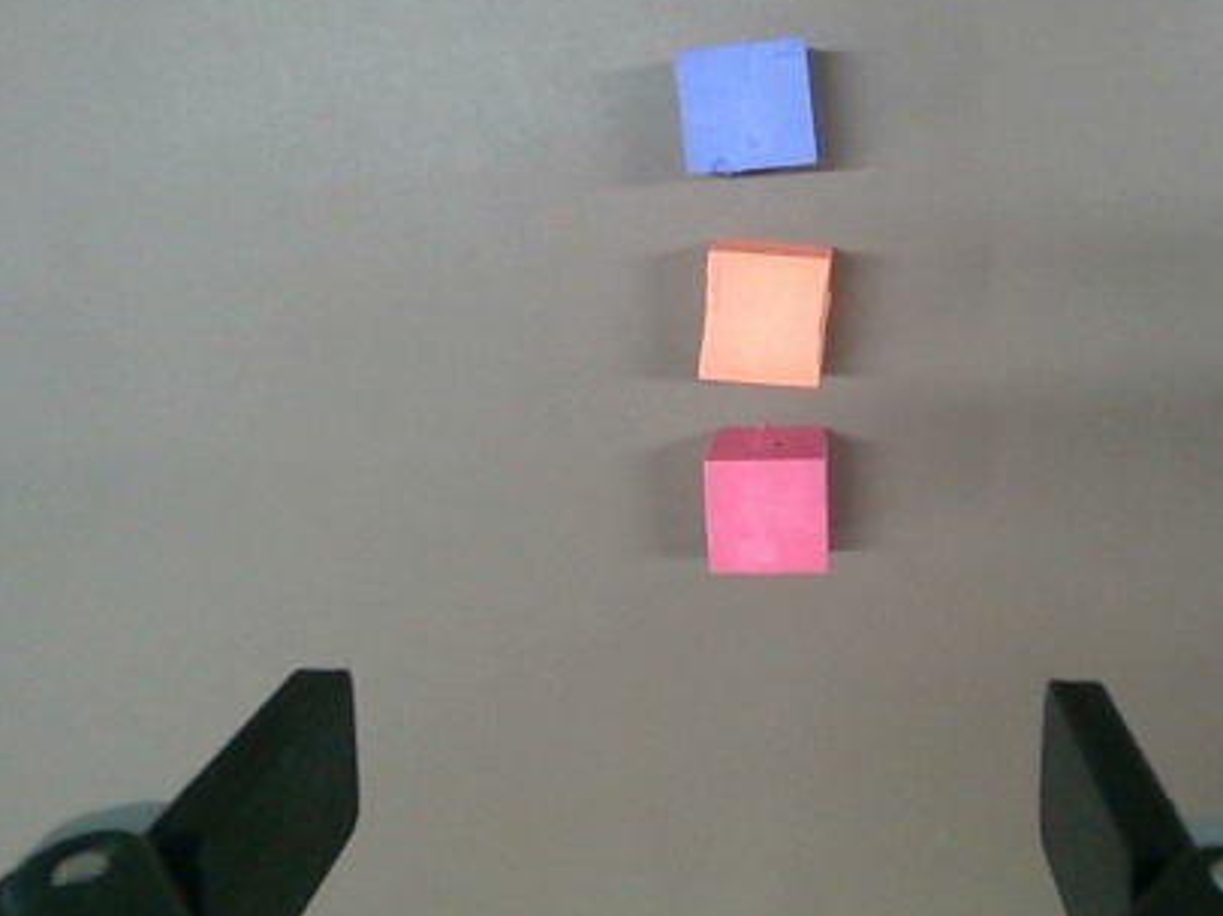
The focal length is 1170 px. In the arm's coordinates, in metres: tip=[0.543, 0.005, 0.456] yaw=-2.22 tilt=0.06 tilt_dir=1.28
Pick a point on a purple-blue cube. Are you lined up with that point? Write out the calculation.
Purple-blue cube: pixel (742, 94)
Going straight down, the gripper lands at: (798, 343)
Error right in the image ≈ -0.024 m
Error up in the image ≈ 0.119 m
Image right, in the arm's axes = (cos(yaw), sin(yaw)) = (cos(-2.22), sin(-2.22)) = (-0.605, -0.797)
Image up, in the arm's axes = (-sin(yaw), cos(yaw)) = (0.797, -0.605)
Move = error right × image right + error up × image up = -0.024 × (-0.605, -0.797) + 0.119 × (0.797, -0.605) = (0.109, -0.053) m
New position = tip + move = (0.543, 0.005) + (0.109, -0.053) = (0.652, -0.048) m
Length of the move = √(0.109² + (-0.053)²) = 0.121 m
Lined up (within 0.02 m)? 0.121 ≥ 0.02, so no
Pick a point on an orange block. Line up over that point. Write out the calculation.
Orange block: pixel (769, 290)
Going straight down, the gripper lands at: (798, 343)
Error right in the image ≈ -0.014 m
Error up in the image ≈ 0.026 m
Image right, in the arm's axes = (cos(yaw), sin(yaw)) = (cos(-2.22), sin(-2.22)) = (-0.605, -0.797)
Image up, in the arm's axes = (-sin(yaw), cos(yaw)) = (0.797, -0.605)
Move = error right × image right + error up × image up = -0.014 × (-0.605, -0.797) + 0.026 × (0.797, -0.605) = (0.029, -0.005) m
New position = tip + move = (0.543, 0.005) + (0.029, -0.005) = (0.572, 0.000) m
Length of the move = √(0.029² + (-0.005)²) = 0.029 m
Lined up already (within 0.02 m)? 0.029 ≥ 0.02, so no
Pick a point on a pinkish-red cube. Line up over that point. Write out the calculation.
Pinkish-red cube: pixel (769, 525)
Going straight down, the gripper lands at: (798, 343)
Error right in the image ≈ -0.016 m
Error up in the image ≈ -0.091 m
Image right, in the arm's axes = (cos(yaw), sin(yaw)) = (cos(-2.22), sin(-2.22)) = (-0.605, -0.797)
Image up, in the arm's axes = (-sin(yaw), cos(yaw)) = (0.797, -0.605)
Move = error right × image right + error up × image up = -0.016 × (-0.605, -0.797) + (-0.091) × (0.797, -0.605) = (-0.063, 0.068) m
New position = tip + move = (0.543, 0.005) + (-0.063, 0.068) = (0.480, 0.073) m
Length of the move = √((-0.063)² + 0.068²) = 0.093 m
Lined up already (within 0.02 m)? 0.093 ≥ 0.02, so no
